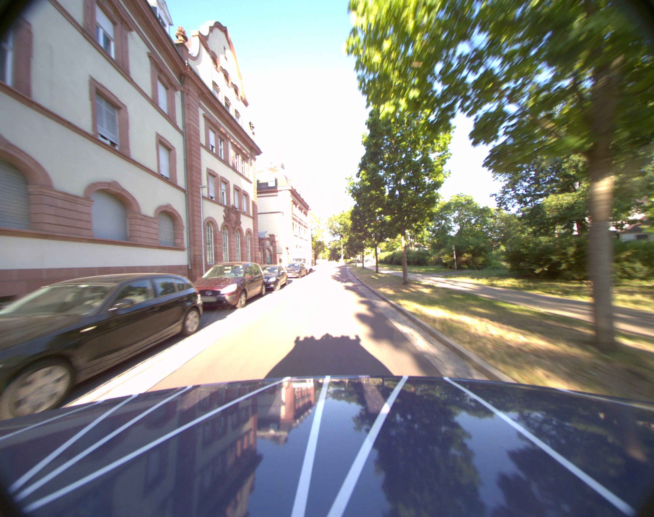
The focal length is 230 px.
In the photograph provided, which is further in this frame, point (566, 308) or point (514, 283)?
point (514, 283)

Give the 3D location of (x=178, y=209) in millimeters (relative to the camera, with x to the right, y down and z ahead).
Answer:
(-10028, -3461, 15400)

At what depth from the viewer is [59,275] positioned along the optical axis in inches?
309

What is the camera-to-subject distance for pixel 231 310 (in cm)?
759

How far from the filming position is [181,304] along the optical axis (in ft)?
15.5

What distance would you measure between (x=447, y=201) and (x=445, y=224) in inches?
495

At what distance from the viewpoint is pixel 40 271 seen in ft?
24.0

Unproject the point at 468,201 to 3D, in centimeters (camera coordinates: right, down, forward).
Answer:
(4243, -1785, 6924)

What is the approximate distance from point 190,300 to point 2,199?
23.6 ft

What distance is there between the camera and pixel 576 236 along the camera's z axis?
35.4 metres

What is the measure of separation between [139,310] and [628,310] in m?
10.6

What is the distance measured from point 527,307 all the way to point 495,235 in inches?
2893

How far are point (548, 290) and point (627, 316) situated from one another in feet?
10.8

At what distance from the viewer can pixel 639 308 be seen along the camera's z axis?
18.1 ft

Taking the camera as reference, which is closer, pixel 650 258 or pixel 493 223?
pixel 650 258

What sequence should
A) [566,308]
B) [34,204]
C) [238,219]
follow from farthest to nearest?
[238,219]
[34,204]
[566,308]

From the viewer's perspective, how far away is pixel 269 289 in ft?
40.4

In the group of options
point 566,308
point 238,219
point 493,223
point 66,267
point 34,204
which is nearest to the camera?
point 566,308

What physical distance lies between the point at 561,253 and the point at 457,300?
4274 millimetres

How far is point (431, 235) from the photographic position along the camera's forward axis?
239 feet

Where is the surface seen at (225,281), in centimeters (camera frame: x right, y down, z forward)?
(-361, 72, 803)

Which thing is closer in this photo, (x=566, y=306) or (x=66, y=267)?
(x=566, y=306)

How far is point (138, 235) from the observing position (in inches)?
454
